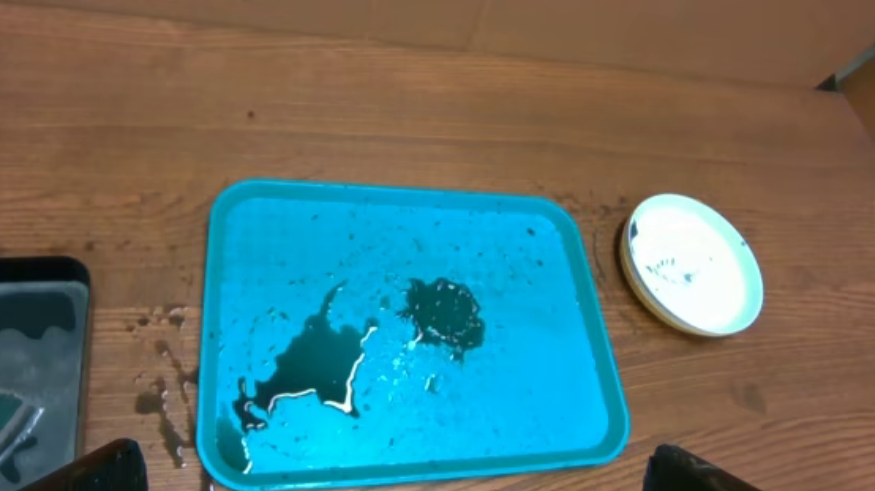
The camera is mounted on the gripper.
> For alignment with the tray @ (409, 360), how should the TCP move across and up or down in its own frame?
right 1.5 cm, then down 21.3 cm
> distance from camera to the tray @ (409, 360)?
49.9 cm
